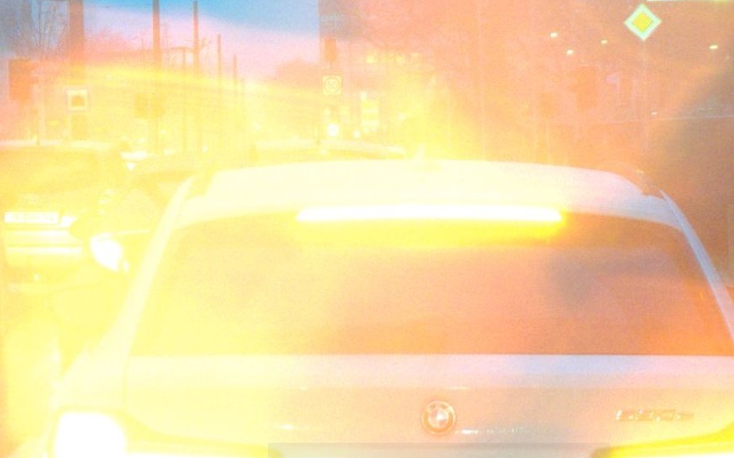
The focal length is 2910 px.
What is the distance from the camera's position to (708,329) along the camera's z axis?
5.97 metres

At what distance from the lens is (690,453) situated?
232 inches

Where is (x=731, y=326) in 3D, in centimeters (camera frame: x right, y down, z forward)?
(74, 20, 596)

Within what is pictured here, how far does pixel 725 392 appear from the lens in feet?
19.5

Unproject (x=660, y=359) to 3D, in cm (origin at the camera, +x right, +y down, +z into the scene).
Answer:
(59, 26, 590)

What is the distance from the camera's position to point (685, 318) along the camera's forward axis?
19.7 ft

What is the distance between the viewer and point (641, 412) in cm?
590

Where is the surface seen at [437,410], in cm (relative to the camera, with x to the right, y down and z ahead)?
(14, 36, 589)

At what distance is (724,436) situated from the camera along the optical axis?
5917 mm

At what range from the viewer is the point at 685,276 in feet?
19.6

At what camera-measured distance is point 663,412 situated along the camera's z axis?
5917 millimetres

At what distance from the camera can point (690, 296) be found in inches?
233
